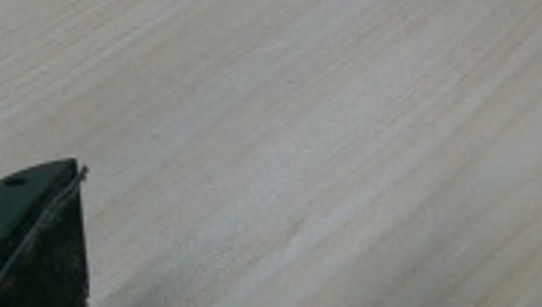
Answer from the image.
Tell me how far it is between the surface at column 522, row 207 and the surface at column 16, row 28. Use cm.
Approximately 11.6 cm.
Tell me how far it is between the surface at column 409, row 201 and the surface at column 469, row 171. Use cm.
Approximately 1.5 cm.
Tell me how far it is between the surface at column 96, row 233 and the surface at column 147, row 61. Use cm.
Approximately 4.1 cm.
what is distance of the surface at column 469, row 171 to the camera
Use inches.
Approximately 5.2 in.
